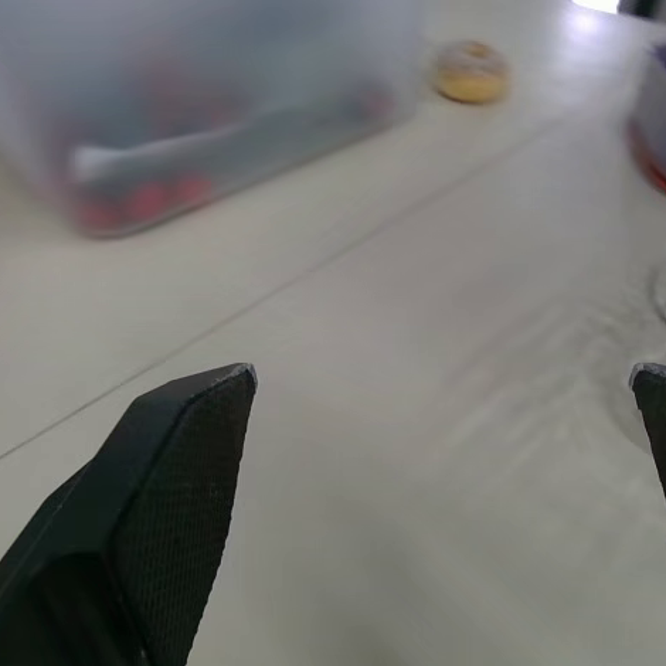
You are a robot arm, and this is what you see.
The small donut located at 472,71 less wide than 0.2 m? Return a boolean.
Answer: true
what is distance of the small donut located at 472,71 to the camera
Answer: The small donut located at 472,71 is at a depth of 538 mm.
